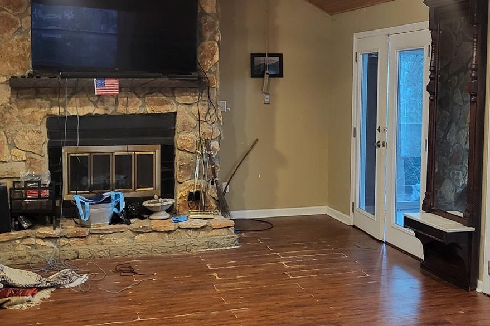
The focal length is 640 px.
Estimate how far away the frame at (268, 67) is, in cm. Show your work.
Opposite edges: (250, 65), (283, 65)
Physical size ≈ 38.3 cm
Size in pixels = 283 - 250 = 33 px
Depth = focal length × physical size / size in pixels = 640 × 38.3 / 33 = 742.8 cm
